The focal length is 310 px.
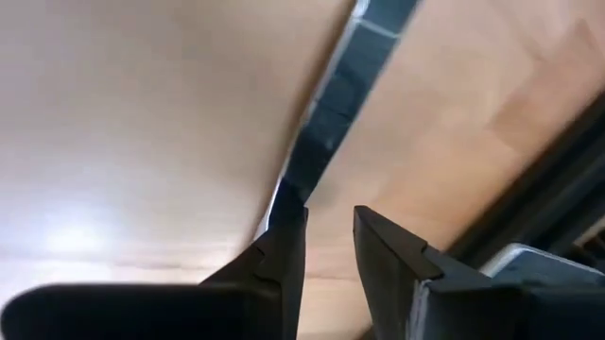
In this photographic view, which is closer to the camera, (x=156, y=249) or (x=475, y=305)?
(x=475, y=305)

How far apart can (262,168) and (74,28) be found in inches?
2.21

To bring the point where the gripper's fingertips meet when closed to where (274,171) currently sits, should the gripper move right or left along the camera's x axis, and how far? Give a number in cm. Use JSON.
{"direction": "left", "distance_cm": 1.9}

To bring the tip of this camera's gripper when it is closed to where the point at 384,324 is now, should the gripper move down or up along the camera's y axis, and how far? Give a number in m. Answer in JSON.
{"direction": "down", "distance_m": 0.022}

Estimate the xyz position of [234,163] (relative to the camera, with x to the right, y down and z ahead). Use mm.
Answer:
(-20, -2, 92)

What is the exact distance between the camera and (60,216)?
3.27 inches

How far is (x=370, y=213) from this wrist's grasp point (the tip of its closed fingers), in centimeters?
1.8

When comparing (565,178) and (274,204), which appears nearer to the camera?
(274,204)

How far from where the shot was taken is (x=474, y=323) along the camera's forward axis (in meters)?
0.04

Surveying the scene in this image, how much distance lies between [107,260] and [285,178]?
0.205 feet

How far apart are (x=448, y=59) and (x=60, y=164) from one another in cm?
11.3

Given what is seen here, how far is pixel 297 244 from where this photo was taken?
7.5cm

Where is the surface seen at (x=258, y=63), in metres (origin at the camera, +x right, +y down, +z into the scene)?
(-0.011, -0.027, 0.077)

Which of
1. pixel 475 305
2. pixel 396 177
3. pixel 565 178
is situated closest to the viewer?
pixel 475 305

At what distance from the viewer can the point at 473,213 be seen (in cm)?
15.4

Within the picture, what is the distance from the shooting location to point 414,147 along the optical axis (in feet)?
0.37

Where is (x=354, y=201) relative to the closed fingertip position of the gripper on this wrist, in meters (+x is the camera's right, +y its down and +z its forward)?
(0.010, -0.006, 0.010)

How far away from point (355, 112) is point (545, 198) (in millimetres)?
123

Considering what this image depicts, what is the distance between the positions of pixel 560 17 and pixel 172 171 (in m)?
0.13

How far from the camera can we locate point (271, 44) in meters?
0.08

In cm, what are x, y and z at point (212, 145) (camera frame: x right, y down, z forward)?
(-2.5, -0.7, 8.6)

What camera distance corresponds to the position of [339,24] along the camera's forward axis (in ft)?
0.26

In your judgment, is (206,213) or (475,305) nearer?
(475,305)

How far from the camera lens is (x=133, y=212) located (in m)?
0.09

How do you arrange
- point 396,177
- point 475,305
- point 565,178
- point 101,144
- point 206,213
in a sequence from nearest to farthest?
point 475,305 → point 101,144 → point 206,213 → point 396,177 → point 565,178

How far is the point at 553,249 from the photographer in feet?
0.57

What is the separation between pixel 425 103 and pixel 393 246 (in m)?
0.06
